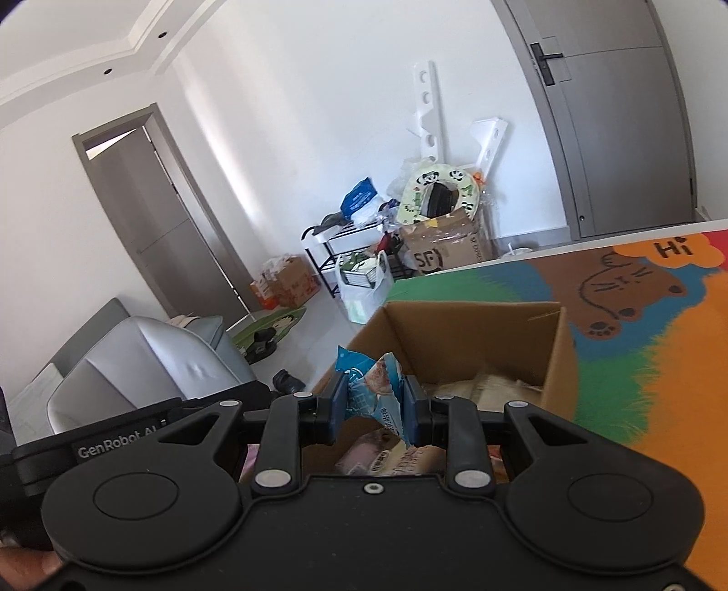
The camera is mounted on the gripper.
Question: I'd like the distance from the camera to the point at column 538, row 116. Measure in feet. A rough figure will do. Leave out the unit.
Answer: 4

Question: Measure the point at column 332, row 113 to the point at column 536, row 183, straight line. Measure in feet. A rough figure will do. Leave out the unit.
Answer: 4

Question: need distance the point at column 204, row 37 to the point at column 228, row 386
Measure in feet. A rough figure will do. Leave out the unit.
Answer: 8

